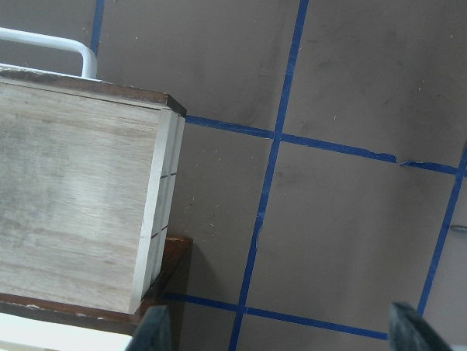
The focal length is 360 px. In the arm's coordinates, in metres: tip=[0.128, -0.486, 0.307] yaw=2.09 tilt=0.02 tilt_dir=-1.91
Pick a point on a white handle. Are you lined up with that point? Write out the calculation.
White handle: at (14, 36)
Spot straight below the gripper: (264, 206)
Error right in the image ≈ -0.222 m
Error up in the image ≈ 0.178 m
Image right, in the arm's axes = (cos(yaw), sin(yaw)) = (cos(2.09), sin(2.09)) = (-0.496, 0.868)
Image up, in the arm's axes = (-sin(yaw), cos(yaw)) = (-0.868, -0.496)
Move = error right * image right + error up * image up = -0.222 * (-0.496, 0.868) + 0.178 * (-0.868, -0.496) = (-0.044, -0.281) m
New position = tip + move = (0.128, -0.486) + (-0.044, -0.281) = (0.084, -0.767) m
Length of the move = sqrt((-0.044)^2 + (-0.281)^2) = 0.284 m
Lined up (within 0.02 m)? 0.284 >= 0.02, so no
